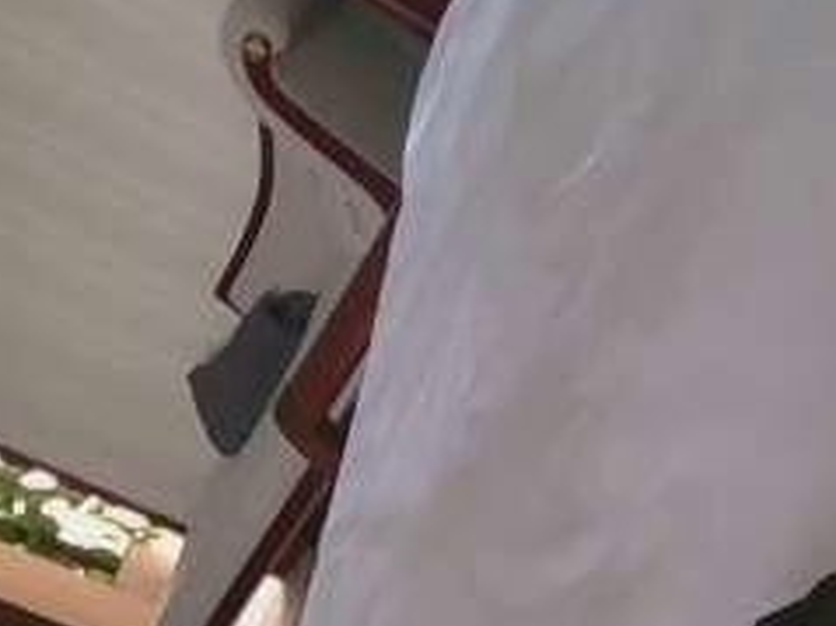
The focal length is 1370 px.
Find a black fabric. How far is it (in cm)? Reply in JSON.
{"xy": [236, 382], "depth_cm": 362.4}
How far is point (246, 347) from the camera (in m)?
3.590
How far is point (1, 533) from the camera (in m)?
4.554
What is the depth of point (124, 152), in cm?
353.5
